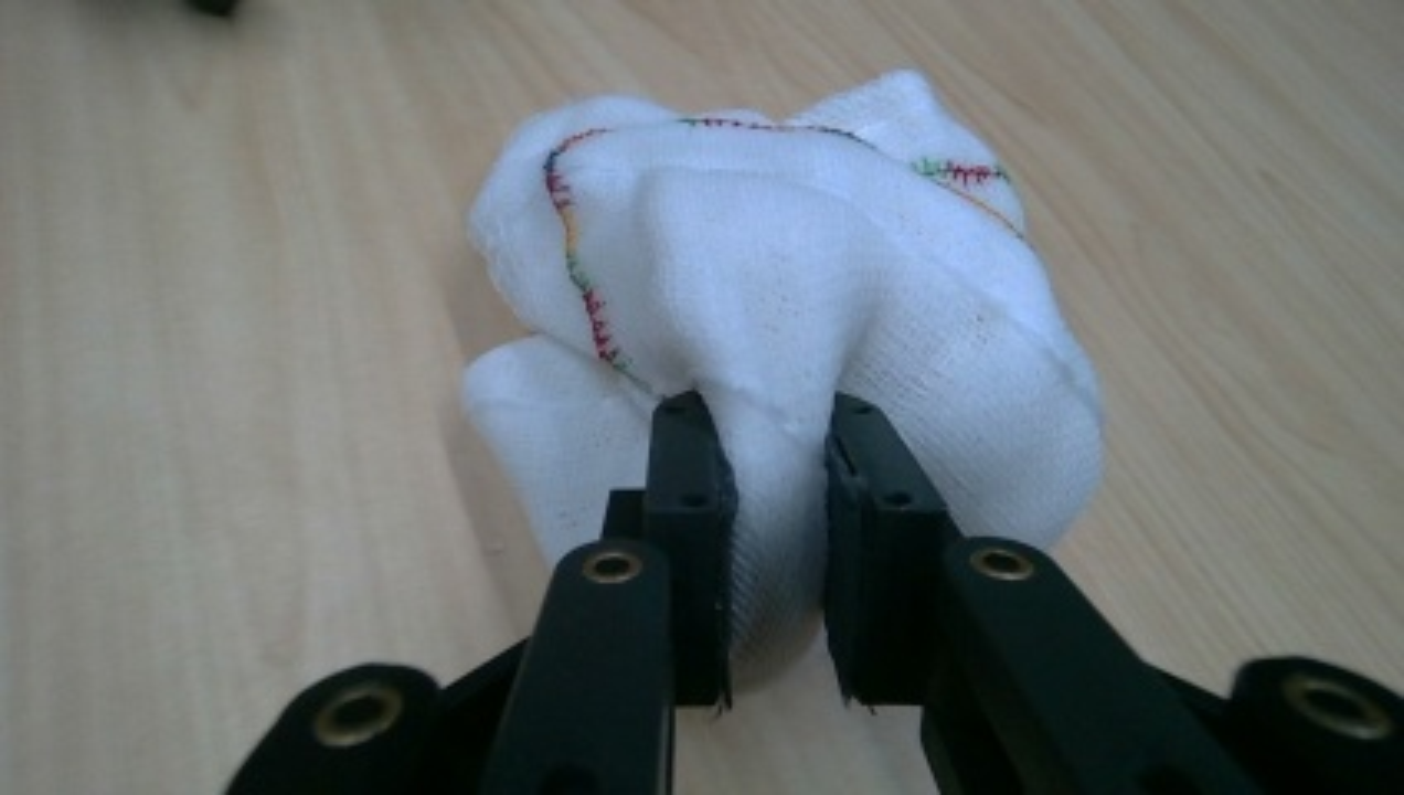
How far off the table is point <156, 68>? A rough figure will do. 0 inches.
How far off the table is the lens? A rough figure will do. 5 inches.
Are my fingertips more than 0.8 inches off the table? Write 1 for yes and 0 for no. 1.
